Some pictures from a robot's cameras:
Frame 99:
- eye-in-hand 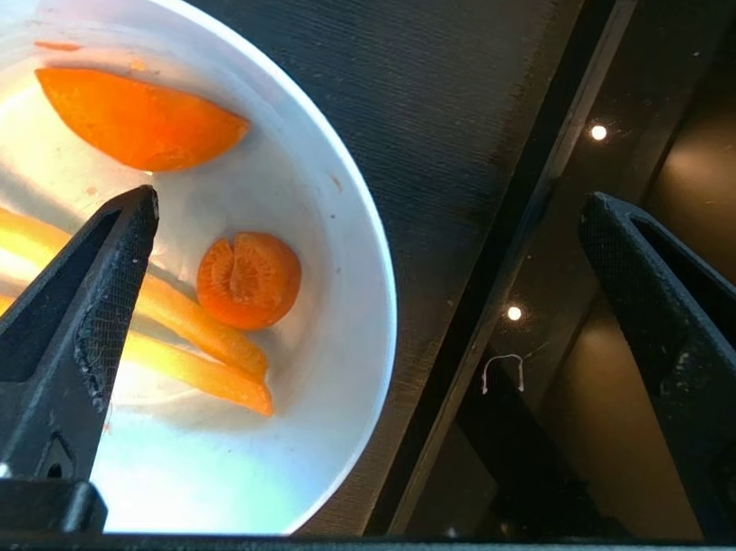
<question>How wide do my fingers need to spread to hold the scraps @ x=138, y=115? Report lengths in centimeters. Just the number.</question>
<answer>2</answer>
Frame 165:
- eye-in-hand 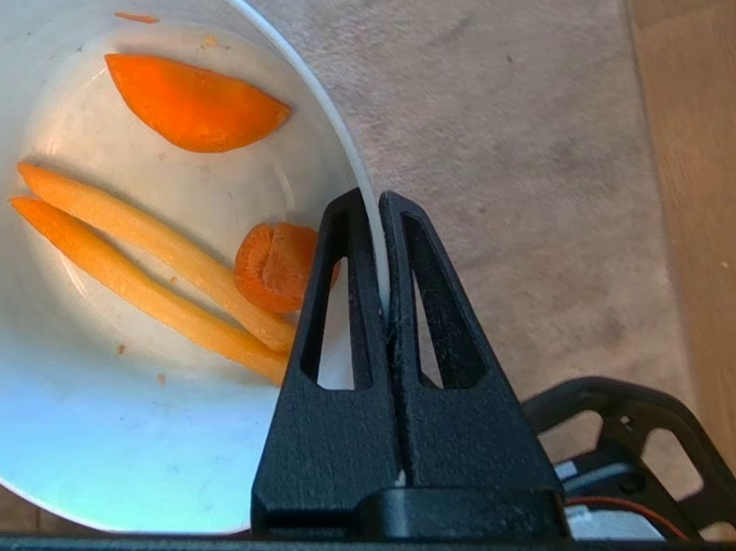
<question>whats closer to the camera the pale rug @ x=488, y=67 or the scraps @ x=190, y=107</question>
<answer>scraps</answer>
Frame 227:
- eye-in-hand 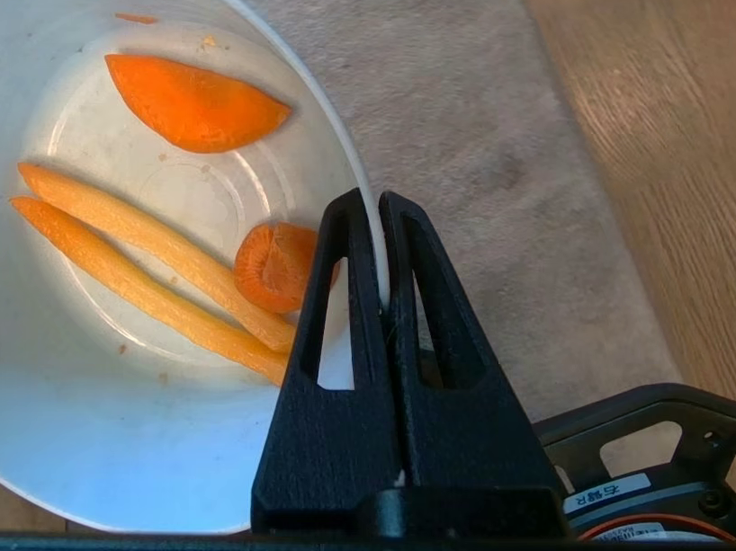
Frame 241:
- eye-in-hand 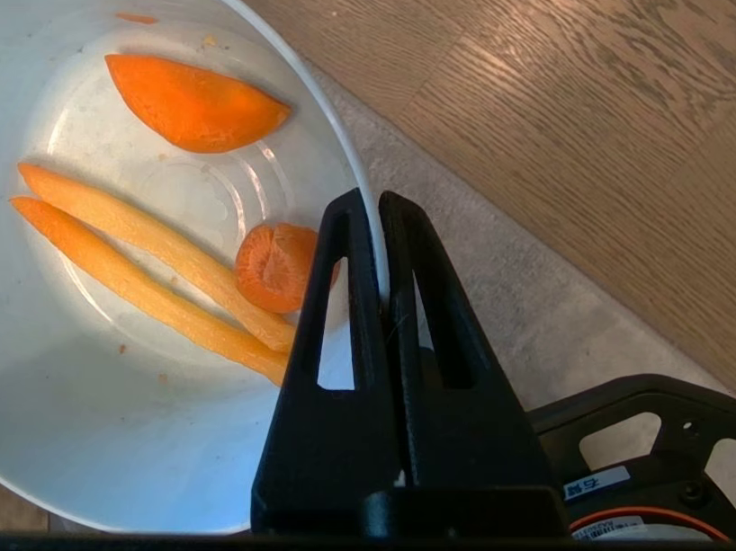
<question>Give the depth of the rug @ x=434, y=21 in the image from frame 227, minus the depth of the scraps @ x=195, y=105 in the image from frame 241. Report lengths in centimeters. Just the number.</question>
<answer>56</answer>
